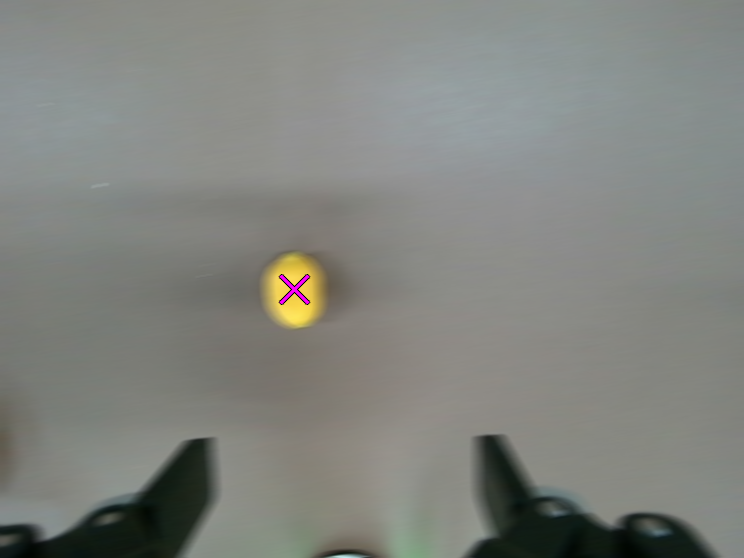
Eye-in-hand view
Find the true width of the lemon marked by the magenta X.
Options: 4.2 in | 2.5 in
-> 2.5 in
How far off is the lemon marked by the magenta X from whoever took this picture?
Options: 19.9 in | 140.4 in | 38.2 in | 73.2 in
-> 19.9 in
